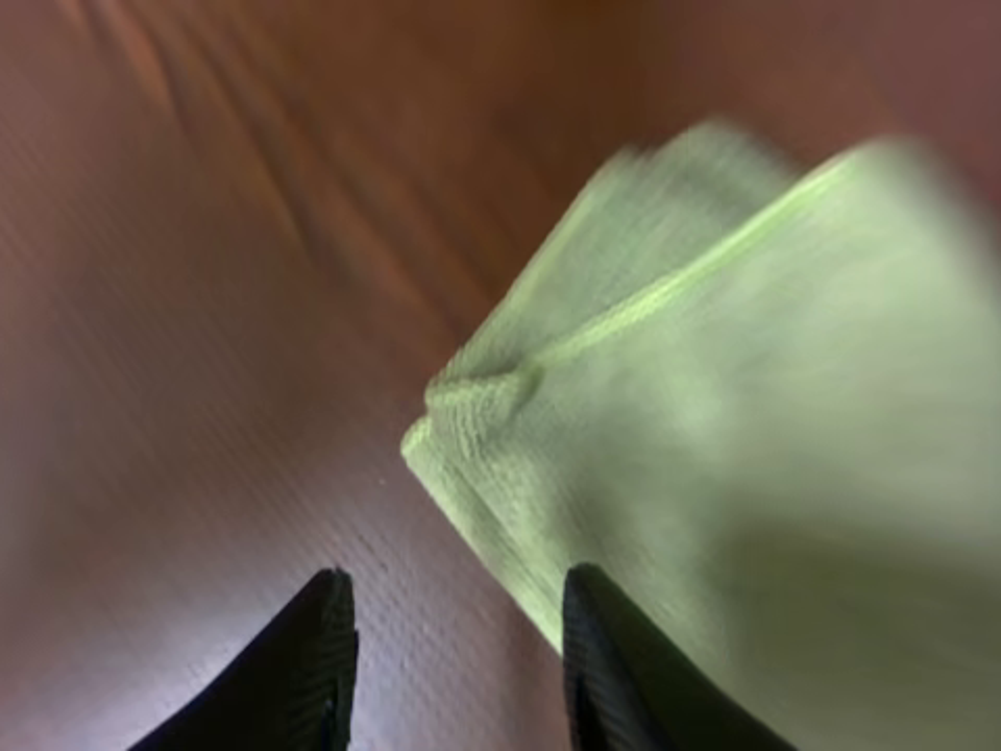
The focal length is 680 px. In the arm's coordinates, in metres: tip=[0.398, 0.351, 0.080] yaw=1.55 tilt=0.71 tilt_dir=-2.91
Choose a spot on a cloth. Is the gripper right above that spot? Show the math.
Cloth: at (772, 405)
Where the gripper would land: (517, 588)
Gap right in the picture ≈ 0.066 m
Gap up in the picture ≈ 0.045 m
Picture right, in the arm's axes = (cos(yaw), sin(yaw)) = (cos(1.55), sin(1.55)) = (0.021, 1.000)
Picture up, in the arm's axes = (-sin(yaw), cos(yaw)) = (-1.000, 0.021)
Move = gap right × picture right + gap up × picture up = 0.066 × (0.021, 1.000) + 0.045 × (-1.000, 0.021) = (-0.044, 0.067) m
Goal = tip + move = (0.398, 0.351) + (-0.044, 0.067) = (0.354, 0.418) m
Distance to move = √((-0.044)² + 0.067²) = 0.080 m
Lined up (within 0.02 m)? 0.080 ≥ 0.02, so no
